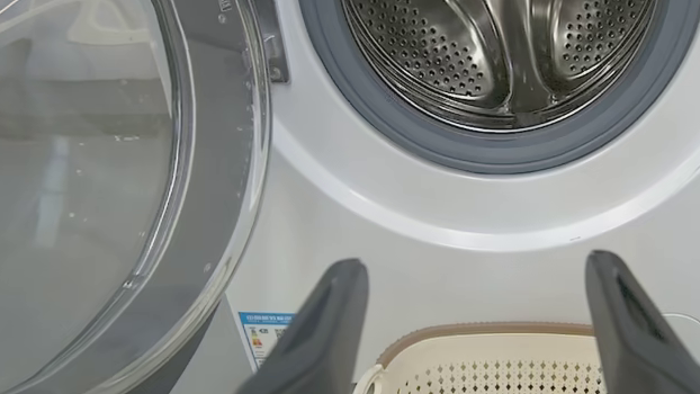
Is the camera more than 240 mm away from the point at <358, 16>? Yes
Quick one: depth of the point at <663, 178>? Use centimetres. 46.7
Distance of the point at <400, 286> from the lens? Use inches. 22.7
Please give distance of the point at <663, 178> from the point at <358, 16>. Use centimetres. 30.8
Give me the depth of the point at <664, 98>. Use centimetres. 43.6
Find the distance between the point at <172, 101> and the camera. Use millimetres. 377
